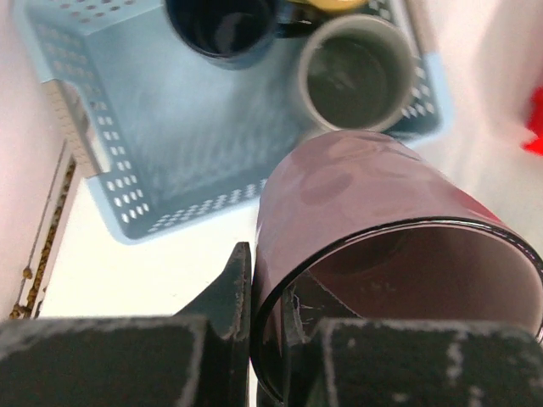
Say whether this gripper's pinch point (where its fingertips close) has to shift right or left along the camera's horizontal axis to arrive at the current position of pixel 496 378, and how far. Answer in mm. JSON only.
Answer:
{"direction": "right", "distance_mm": 19}

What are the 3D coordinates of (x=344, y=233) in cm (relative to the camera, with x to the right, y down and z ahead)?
(1.8, 0.7, 8.9)

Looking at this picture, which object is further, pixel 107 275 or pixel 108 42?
pixel 107 275

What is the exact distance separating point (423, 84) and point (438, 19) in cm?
10.6

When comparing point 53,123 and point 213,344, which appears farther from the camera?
point 53,123

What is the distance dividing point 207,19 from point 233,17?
2.5 cm

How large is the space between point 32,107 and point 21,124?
19 mm

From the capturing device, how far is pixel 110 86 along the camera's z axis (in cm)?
35.9

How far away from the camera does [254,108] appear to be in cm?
36.5

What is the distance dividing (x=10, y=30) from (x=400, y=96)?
12.34 inches

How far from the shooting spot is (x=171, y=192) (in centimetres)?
37.8

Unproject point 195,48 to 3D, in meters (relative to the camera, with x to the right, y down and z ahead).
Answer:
(-0.057, -0.117, 0.277)

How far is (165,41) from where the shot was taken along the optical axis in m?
0.35

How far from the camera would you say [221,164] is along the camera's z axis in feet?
1.22

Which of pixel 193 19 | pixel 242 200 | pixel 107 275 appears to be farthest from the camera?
pixel 107 275

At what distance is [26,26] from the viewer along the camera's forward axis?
10.72 inches

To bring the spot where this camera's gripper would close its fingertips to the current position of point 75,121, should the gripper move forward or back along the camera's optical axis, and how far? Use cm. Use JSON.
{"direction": "forward", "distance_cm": 14.1}

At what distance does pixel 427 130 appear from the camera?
30.0 centimetres

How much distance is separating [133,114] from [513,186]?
1.327ft

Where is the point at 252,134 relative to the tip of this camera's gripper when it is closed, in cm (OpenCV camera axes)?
(-1.9, -8.9, 21.9)

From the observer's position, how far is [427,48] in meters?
0.28

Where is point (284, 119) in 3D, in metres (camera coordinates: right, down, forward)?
(0.013, -0.085, 0.367)

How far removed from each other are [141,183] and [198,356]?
35.5 centimetres

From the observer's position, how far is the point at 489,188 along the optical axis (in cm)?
38.6

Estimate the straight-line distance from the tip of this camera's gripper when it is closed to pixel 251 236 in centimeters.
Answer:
24.2

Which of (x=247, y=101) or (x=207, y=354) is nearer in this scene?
(x=207, y=354)

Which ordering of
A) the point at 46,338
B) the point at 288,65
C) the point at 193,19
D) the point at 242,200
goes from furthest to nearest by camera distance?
the point at 288,65
the point at 193,19
the point at 242,200
the point at 46,338
